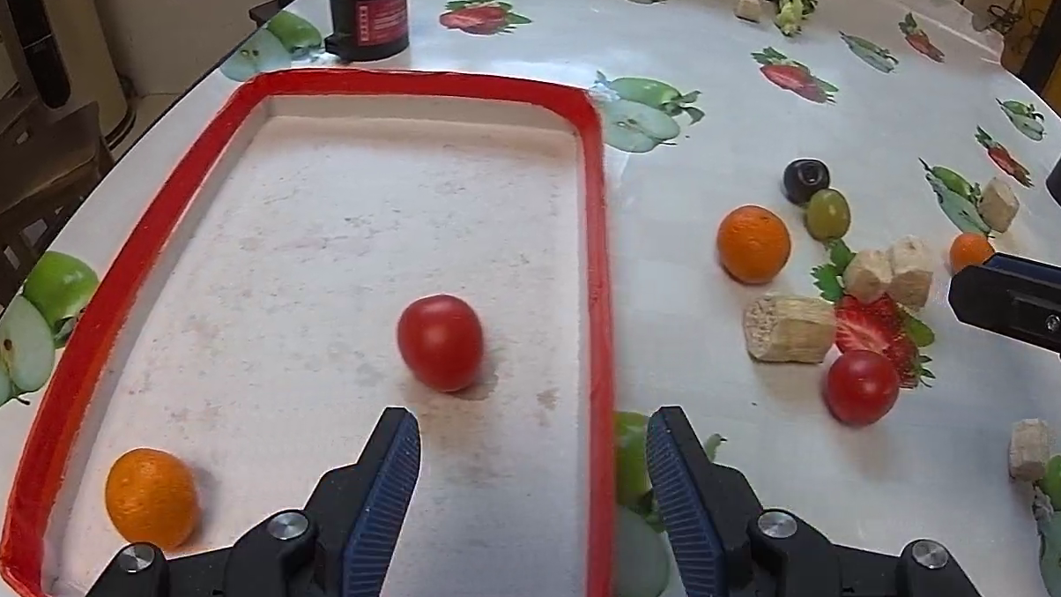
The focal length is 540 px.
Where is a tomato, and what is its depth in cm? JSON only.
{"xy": [441, 343], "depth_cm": 18.1}
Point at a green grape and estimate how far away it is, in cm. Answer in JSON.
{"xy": [826, 215], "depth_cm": 25.6}
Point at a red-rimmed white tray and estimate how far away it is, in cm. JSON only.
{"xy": [599, 266], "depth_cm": 21.0}
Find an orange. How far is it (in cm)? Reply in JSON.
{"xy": [152, 497], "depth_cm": 12.8}
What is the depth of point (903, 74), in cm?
46.0
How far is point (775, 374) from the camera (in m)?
0.21
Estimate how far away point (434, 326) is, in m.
0.18
